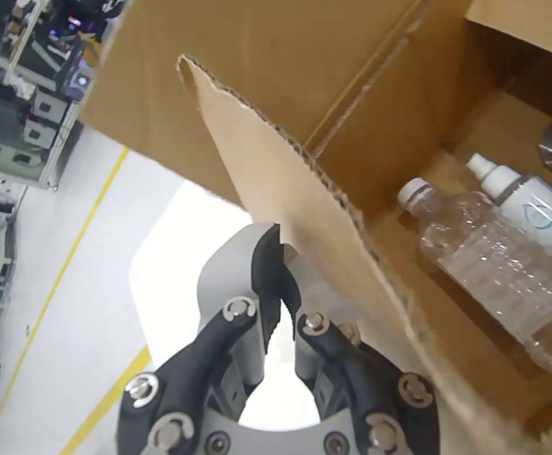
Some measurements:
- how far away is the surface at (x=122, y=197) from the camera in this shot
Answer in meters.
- 2.091 m
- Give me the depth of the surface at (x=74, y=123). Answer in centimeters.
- 305.5 cm
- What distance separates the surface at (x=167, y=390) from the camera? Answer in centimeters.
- 6.7 cm
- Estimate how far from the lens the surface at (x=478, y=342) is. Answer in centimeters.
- 23.4 cm
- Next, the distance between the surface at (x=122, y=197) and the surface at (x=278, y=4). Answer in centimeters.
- 225.3 cm
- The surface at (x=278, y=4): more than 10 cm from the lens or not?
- Yes
